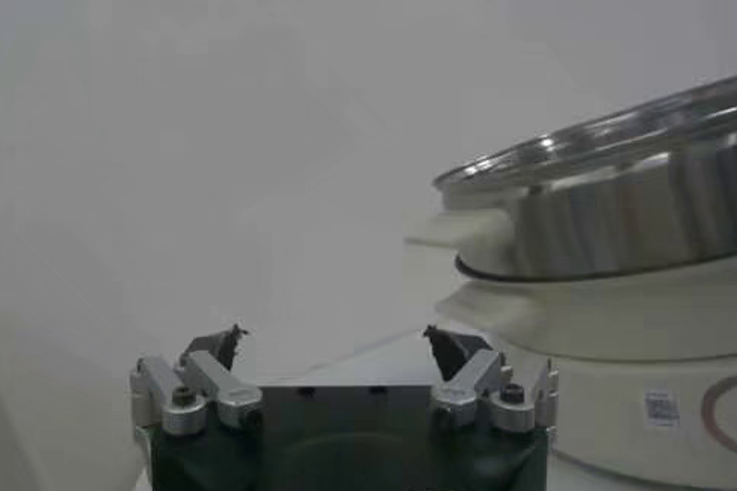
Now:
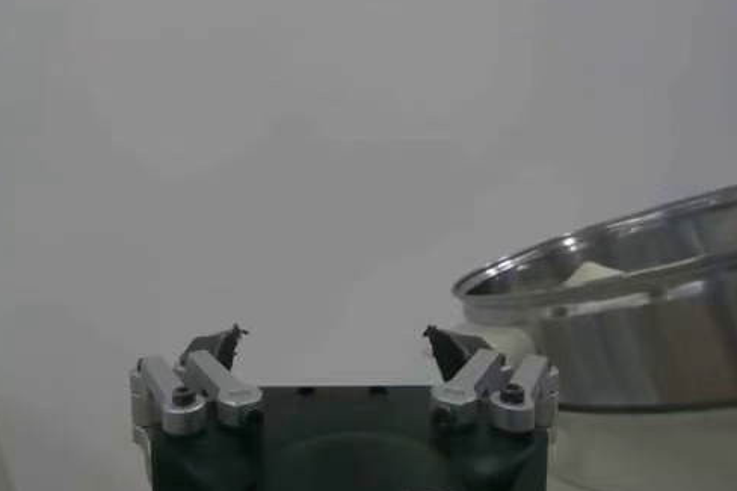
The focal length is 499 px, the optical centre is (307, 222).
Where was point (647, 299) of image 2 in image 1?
[617, 172]
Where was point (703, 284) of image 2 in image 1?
[668, 156]
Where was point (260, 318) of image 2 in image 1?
[243, 225]
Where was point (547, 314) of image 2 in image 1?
[524, 193]
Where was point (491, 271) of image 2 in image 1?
[471, 169]
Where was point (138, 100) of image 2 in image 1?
[109, 0]
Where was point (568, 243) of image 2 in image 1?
[546, 144]
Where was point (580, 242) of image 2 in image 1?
[557, 143]
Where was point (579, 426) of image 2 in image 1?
[547, 296]
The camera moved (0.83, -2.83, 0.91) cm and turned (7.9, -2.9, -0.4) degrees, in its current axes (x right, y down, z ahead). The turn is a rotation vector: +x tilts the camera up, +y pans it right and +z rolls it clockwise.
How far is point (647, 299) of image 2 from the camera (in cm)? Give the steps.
Same point in image 1: (617, 172)
Lens distortion: small
With the camera's turn undone = (617, 172) rotated by (-7.9, 2.9, 0.4) degrees = (652, 243)
Disparity in y = 243 - 299 = -56 px
Pixels from centre = 243 - 222 = 21 px
Depth = (focal length × move down - pixels from centre × move ahead) / disparity = (499 × (-2.83) - 21 × 0.91) / (-56) = (-1412.17 - 19.11) / (-56) = -1431.28 / (-56) = 25.6 cm
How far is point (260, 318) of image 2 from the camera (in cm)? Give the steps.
Same point in image 1: (243, 225)
Lens distortion: small
With the camera's turn undone = (243, 225) rotated by (-7.9, 2.9, 0.4) degrees = (268, 294)
Disparity in y = 294 - 318 = -24 px
Pixels from centre = 294 - 222 = 72 px
Depth = (focal length × move down - pixels from centre × move ahead) / disparity = (499 × (-2.83) - 72 × 0.91) / (-24) = (-1412.17 - 65.52) / (-24) = -1477.69 / (-24) = 61.6 cm
